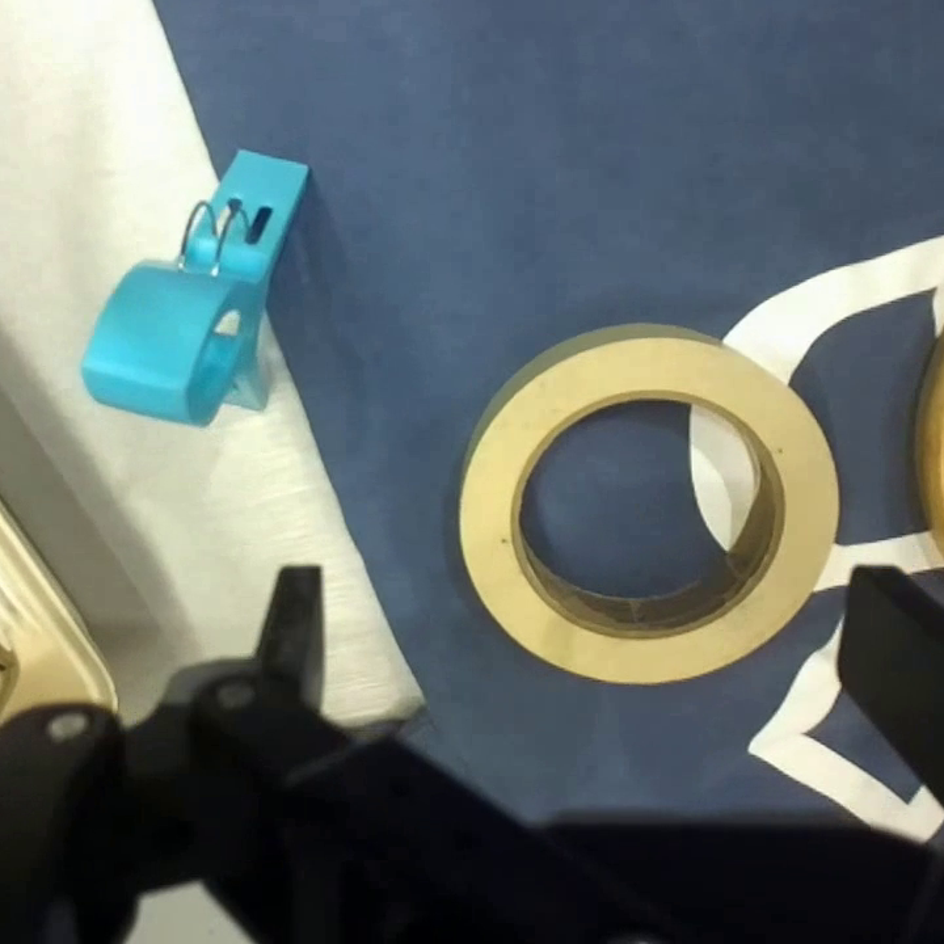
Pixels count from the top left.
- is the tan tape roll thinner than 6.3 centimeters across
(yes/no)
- No
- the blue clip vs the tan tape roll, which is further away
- My answer is the tan tape roll.
